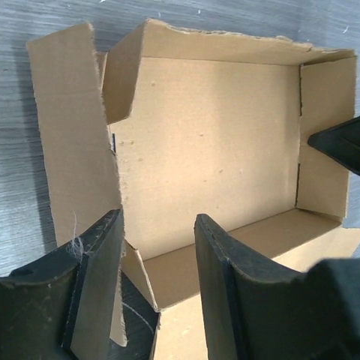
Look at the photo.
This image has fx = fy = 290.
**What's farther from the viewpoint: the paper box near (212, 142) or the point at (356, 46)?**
The more distant is the point at (356, 46).

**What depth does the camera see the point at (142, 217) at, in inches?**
10.4 in or so.

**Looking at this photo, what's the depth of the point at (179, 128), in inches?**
Its depth is about 10.6 in.

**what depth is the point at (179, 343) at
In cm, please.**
Roughly 24.5 cm from the viewpoint.

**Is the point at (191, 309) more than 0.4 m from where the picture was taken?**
Nope

